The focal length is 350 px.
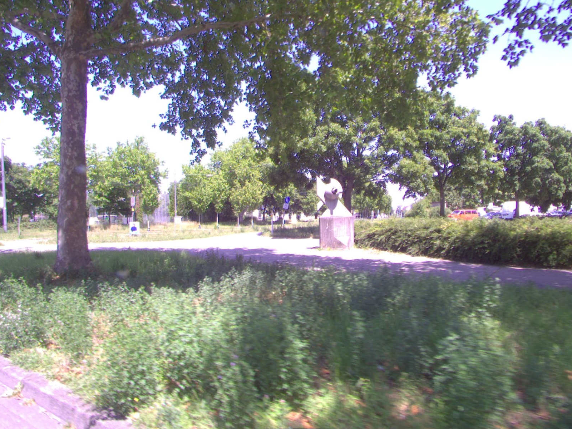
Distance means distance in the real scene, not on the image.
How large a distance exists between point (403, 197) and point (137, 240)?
22232 millimetres

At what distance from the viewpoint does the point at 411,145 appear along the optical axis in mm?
21792

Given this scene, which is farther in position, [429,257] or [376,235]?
[376,235]

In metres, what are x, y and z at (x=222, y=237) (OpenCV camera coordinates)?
(-4.98, 1.73, 27.73)

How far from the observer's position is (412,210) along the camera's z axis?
54.5 m

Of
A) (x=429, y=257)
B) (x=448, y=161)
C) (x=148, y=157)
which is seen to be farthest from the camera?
(x=148, y=157)

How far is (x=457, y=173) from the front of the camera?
29.2m

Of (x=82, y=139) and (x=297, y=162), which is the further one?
(x=297, y=162)

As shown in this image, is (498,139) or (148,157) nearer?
(498,139)

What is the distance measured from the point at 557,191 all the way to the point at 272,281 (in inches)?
1201

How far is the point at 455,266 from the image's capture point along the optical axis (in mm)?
9852

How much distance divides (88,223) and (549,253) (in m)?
11.8

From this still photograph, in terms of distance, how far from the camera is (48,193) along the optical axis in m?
55.7

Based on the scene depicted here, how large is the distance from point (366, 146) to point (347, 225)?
6850 mm

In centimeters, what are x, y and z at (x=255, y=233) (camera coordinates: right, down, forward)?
(-260, 161, 3035)

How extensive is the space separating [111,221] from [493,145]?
58.8m

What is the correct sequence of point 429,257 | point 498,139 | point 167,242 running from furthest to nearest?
point 498,139
point 167,242
point 429,257

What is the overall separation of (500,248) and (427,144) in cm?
2227

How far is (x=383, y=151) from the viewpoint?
67.2 feet

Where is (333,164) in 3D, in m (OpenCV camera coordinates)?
(3.56, -3.57, 26.38)

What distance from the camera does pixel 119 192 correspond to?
200ft

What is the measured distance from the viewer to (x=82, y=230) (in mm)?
8356

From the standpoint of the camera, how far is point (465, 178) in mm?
27514
